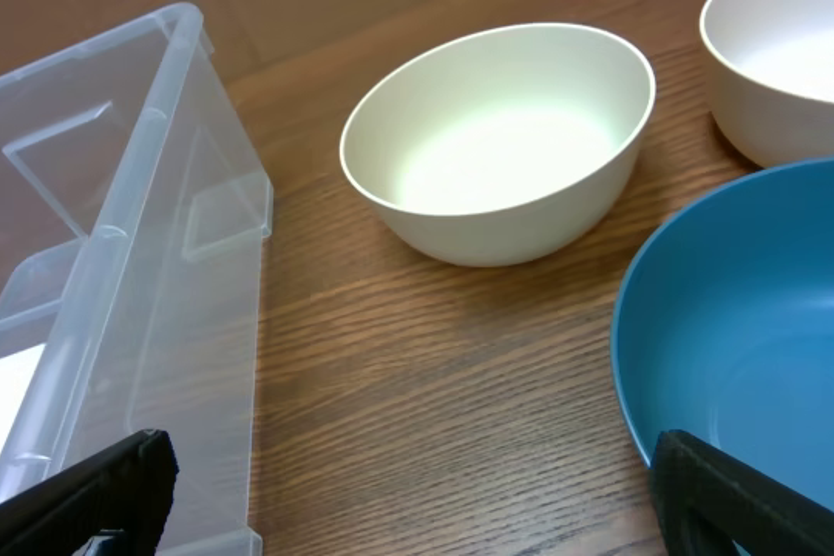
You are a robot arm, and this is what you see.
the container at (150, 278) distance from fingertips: 14.6 cm.
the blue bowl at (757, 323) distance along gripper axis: 11.5 cm.
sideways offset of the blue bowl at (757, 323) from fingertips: 15.1 cm right.
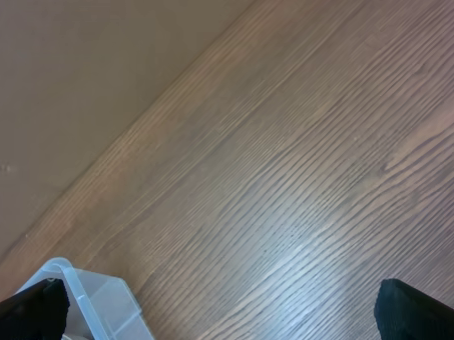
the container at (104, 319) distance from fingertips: 35.3 cm.
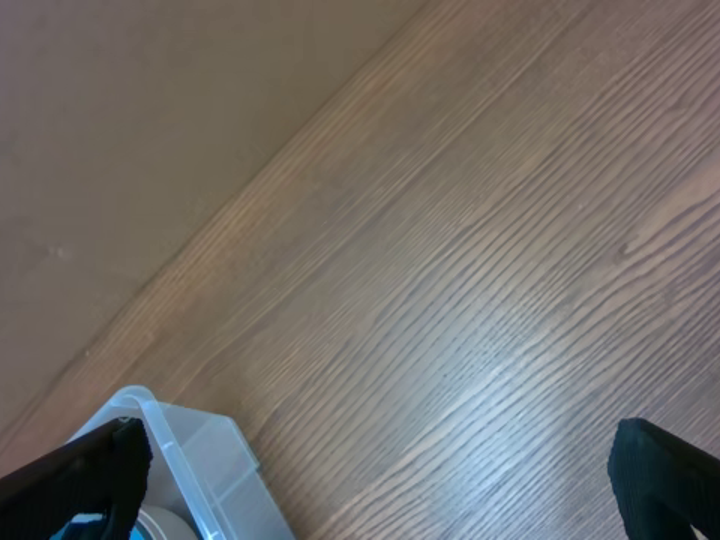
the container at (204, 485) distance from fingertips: 34.7 cm.
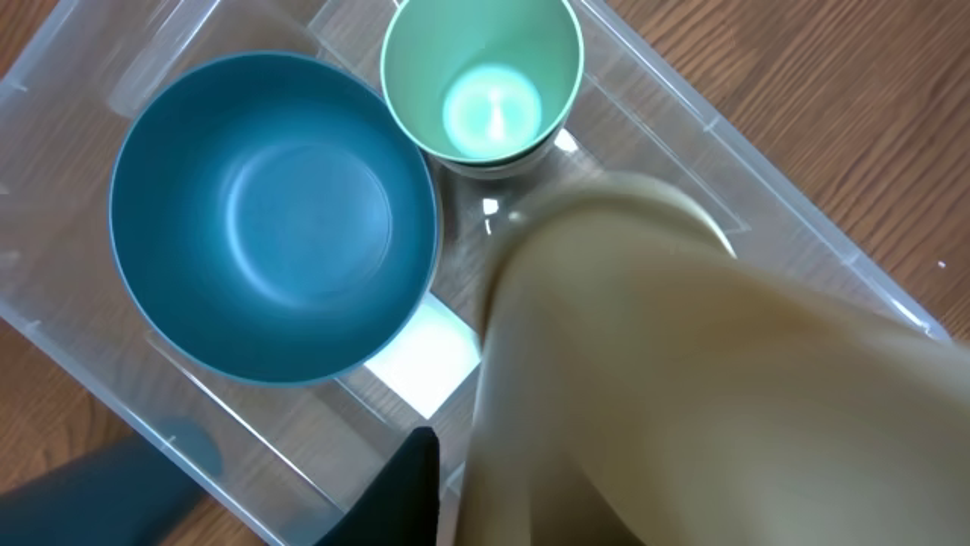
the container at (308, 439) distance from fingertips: 31.3 cm.
